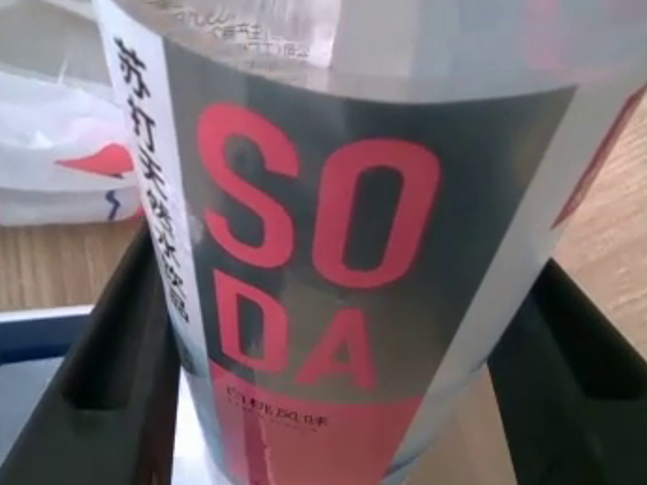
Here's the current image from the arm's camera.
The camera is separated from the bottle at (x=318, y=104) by 5 cm.
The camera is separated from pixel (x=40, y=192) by 20 cm.
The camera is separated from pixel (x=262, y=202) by 6 cm.
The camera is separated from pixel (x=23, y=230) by 23 cm.
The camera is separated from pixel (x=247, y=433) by 10 cm.
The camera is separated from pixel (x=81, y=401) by 8 cm.
